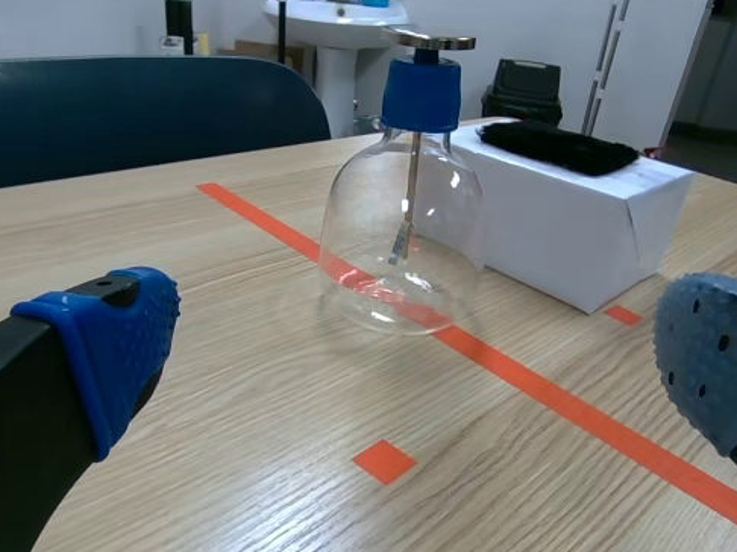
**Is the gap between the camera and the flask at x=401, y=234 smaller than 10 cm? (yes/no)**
no

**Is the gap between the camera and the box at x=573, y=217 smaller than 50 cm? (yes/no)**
yes

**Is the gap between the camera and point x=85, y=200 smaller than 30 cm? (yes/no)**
no

